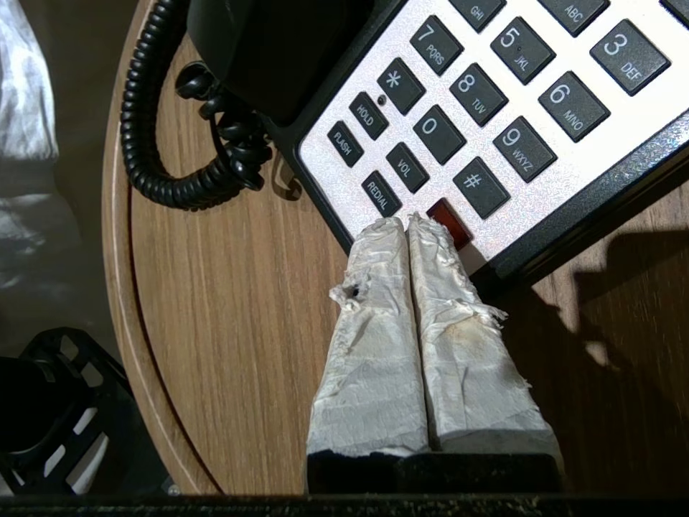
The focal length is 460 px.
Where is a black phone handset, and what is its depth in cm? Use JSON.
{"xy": [246, 31], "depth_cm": 13.7}
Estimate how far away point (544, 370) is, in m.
0.157
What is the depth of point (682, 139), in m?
0.099
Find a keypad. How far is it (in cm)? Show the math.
Position in the image: (473, 88)
Opposite edges: (461, 75), (494, 113)
Size in the image = √((494 - 461)² + (113 - 75)²) = 50 px
Physical size ≈ 1.4 cm
Depth = focal length · physical size / size in the image = 460 · 1.4 / 50 = 12.9 cm
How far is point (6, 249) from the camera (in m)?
0.450
